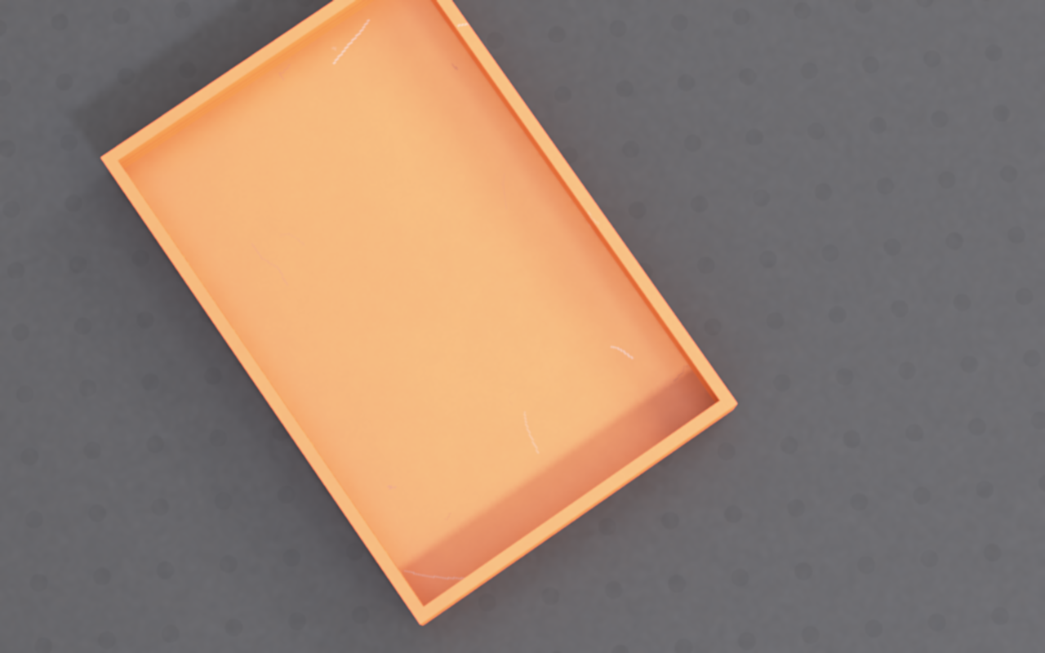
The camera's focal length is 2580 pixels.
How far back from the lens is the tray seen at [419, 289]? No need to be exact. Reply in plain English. It's roughly 48 centimeters from the lens.
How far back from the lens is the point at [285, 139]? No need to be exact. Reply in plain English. It's roughly 48 centimeters from the lens.
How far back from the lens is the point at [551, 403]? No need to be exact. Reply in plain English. It's roughly 47 centimeters from the lens.
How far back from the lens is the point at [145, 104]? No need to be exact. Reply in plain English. It's roughly 48 centimeters from the lens.
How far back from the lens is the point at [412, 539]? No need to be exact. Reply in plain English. It's roughly 47 centimeters from the lens.
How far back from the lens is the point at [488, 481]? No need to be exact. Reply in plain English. It's roughly 47 centimeters from the lens.
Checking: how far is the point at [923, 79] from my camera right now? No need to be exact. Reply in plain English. Its depth is about 48 centimeters.
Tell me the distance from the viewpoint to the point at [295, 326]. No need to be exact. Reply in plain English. Maybe 48 centimeters.
